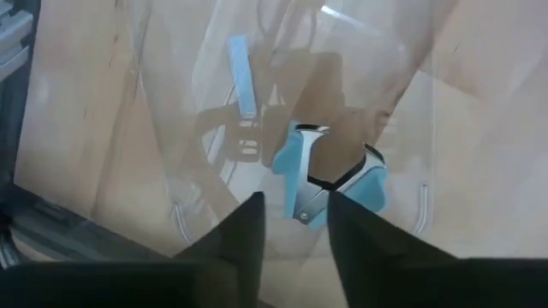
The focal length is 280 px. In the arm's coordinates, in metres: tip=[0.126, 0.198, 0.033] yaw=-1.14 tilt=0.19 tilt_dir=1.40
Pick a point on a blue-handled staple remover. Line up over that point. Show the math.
Blue-handled staple remover: pixel (360, 184)
Going straight down, the gripper lands at: (301, 194)
Error right in the image ≈ 0.025 m
Error up in the image ≈ 0.003 m
Image right, in the arm's axes = (cos(yaw), sin(yaw)) = (cos(-1.14), sin(-1.14)) = (0.418, -0.909)
Image up, in the arm's axes = (-sin(yaw), cos(yaw)) = (0.909, 0.418)
Move = error right × image right + error up × image up = 0.025 × (0.418, -0.909) + 0.003 × (0.909, 0.418) = (0.013, -0.021) m
New position = tip + move = (0.126, 0.198) + (0.013, -0.021) = (0.139, 0.177) m
Length of the move = √(0.013² + (-0.021)²) = 0.025 m
Lined up before moving (within 0.02 m)? 0.025 ≥ 0.02, so no
